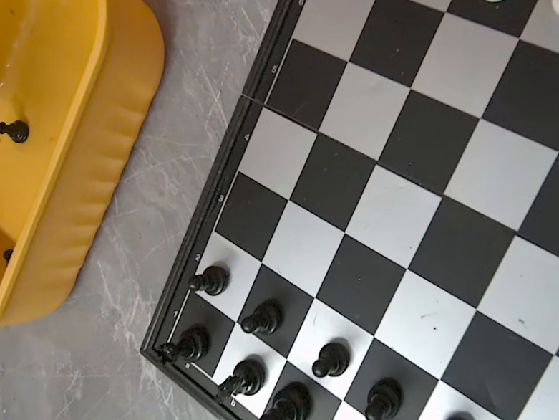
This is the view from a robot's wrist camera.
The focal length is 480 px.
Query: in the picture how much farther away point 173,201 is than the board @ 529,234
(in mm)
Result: 115 millimeters
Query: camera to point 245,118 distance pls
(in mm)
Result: 273 millimeters
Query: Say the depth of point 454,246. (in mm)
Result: 219 millimeters
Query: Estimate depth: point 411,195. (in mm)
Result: 229 millimeters
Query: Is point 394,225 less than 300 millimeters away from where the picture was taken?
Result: yep
